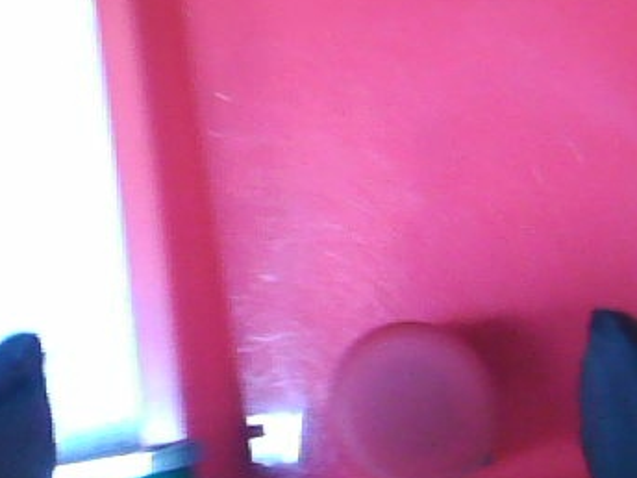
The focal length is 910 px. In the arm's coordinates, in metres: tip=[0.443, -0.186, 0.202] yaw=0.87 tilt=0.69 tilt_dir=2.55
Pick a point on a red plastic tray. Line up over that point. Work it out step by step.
Red plastic tray: at (487, 99)
Going straight down, the gripper lands at: (366, 420)
Gap right in the picture ≈ 0.041 m
Gap up in the picture ≈ 0.103 m
Picture right, in the arm's axes = (cos(yaw), sin(yaw)) = (cos(0.87), sin(0.87)) = (0.645, 0.764)
Picture up, in the arm's axes = (-sin(yaw), cos(yaw)) = (-0.764, 0.645)
Move = gap right · picture right + gap up · picture up = 0.041 · (0.645, 0.764) + 0.103 · (-0.764, 0.645) = (-0.052, 0.098) m
New position = tip + move = (0.443, -0.186) + (-0.052, 0.098) = (0.391, -0.088) m
Length of the move = √((-0.052)² + 0.098²) = 0.111 m
Lined up already (within 0.02 m)? 0.111 ≥ 0.02, so no
